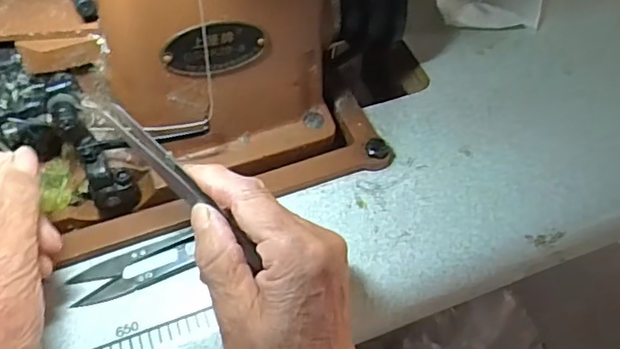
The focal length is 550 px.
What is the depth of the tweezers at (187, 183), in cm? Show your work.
Edge pixels: (106, 105), (262, 266)
Actual span across the view ≈ 10.9 cm
Span in the image = √((262 − 106)² + (266 − 105)²) = 224 px
Depth = focal length × actual span ÷ span in the image = 550 × 10.9 ÷ 224 = 26.8 cm
